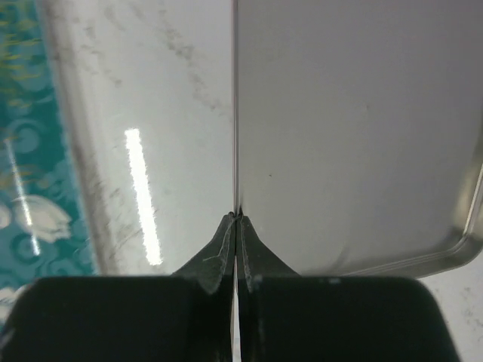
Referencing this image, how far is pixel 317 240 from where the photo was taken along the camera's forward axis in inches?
8.34

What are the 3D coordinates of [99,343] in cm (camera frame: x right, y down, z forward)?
(-1.4, 1.6, 2.9)

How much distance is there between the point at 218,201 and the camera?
8.30 inches

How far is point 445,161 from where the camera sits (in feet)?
0.676

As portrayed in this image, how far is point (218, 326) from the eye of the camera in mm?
52

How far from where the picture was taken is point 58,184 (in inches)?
8.01

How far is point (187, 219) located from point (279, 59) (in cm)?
12.5

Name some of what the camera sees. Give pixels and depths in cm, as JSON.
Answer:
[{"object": "lid", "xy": [355, 136], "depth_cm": 19.3}]

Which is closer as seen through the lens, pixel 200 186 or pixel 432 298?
pixel 432 298

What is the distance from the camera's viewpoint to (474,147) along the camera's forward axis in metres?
0.205

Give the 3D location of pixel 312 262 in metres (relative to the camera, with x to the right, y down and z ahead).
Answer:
(0.053, 0.059, 0.216)

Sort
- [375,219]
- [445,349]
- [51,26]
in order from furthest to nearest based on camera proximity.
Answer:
[375,219], [51,26], [445,349]

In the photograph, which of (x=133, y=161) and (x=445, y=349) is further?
(x=133, y=161)

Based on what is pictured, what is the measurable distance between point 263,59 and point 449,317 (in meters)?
0.251

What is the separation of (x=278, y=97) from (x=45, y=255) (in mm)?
205

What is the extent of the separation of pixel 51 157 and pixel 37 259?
0.083 meters

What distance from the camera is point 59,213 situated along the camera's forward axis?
21.0cm

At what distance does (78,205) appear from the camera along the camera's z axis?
0.685 ft
